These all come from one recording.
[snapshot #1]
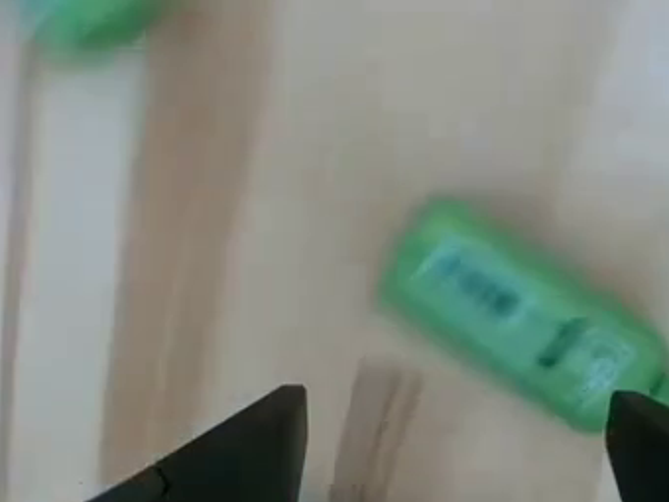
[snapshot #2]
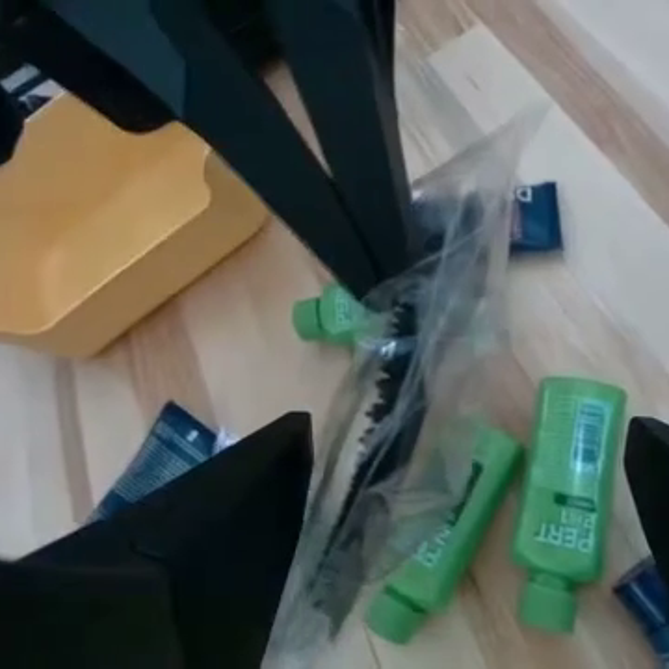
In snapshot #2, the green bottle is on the right.
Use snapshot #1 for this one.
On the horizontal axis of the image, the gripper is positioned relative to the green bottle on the left.
